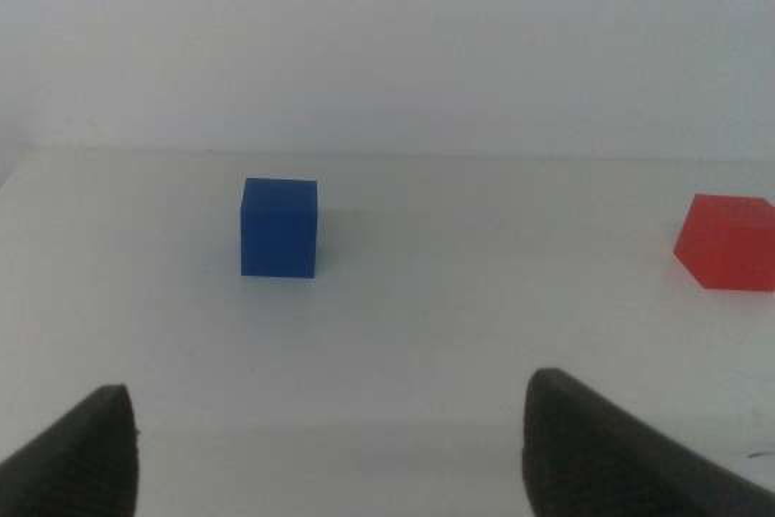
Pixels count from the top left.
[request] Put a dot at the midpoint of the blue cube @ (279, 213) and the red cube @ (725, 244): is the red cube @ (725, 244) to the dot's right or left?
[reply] right
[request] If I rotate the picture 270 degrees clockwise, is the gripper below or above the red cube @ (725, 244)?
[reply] below
